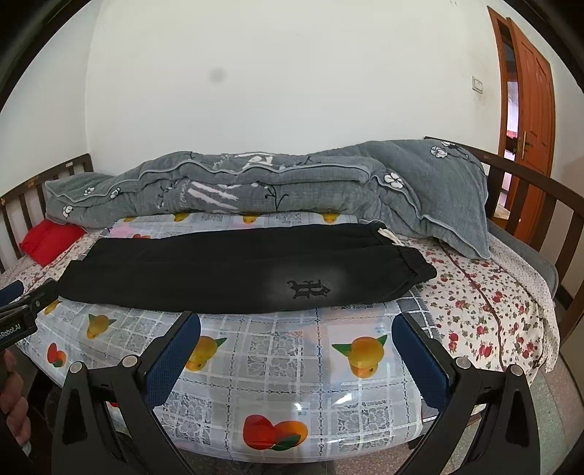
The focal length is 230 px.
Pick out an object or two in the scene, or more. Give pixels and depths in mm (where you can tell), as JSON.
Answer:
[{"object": "orange door", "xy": [529, 91]}, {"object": "dark embroidered logo", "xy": [308, 289], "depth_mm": 385}]

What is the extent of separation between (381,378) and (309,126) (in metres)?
0.883

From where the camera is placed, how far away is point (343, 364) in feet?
0.921

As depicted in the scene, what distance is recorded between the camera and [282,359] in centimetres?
28.9

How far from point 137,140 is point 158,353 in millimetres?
1221

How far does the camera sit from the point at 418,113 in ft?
2.543

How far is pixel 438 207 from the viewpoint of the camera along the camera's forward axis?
0.520 metres

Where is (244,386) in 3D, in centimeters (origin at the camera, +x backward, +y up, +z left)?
(-25.6, -18.5, 6.9)

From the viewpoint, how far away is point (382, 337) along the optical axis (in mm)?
307

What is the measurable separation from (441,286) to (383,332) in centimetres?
20.3

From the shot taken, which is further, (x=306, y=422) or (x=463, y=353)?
(x=463, y=353)

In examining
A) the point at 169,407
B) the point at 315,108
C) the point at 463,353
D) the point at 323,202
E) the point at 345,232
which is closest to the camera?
the point at 169,407

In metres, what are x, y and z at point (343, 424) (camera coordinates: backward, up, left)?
(-0.220, -0.226, -0.060)

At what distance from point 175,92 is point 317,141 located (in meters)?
0.701

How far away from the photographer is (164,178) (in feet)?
2.308

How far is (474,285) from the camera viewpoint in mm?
388

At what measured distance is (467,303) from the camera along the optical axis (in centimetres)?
34.5

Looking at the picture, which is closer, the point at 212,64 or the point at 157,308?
the point at 157,308
